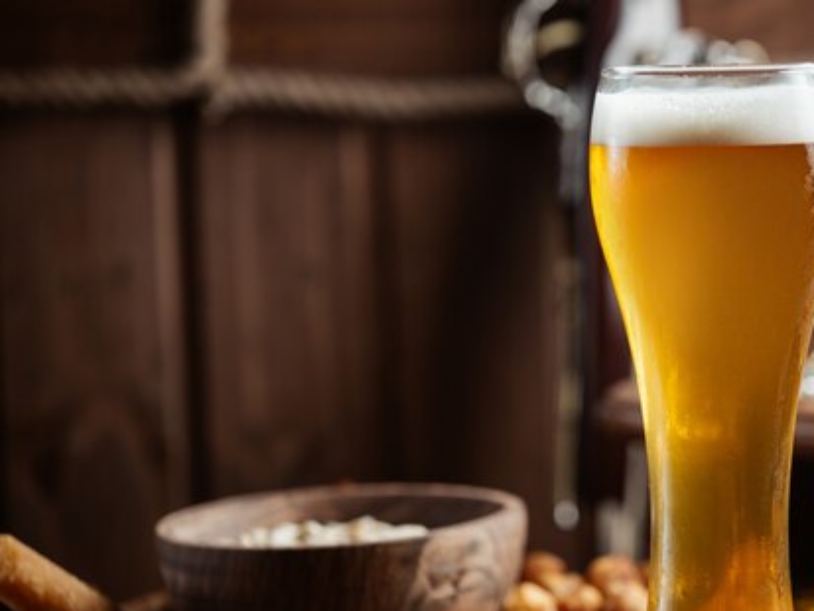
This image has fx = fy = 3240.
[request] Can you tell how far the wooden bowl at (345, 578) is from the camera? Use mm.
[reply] 1184 mm
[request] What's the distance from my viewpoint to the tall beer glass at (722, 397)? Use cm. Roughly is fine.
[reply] 108 cm
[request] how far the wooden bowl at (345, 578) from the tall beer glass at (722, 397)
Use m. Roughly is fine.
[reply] 0.18 m
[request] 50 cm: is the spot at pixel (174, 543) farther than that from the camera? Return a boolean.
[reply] true
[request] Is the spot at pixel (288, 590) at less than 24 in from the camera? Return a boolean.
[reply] false
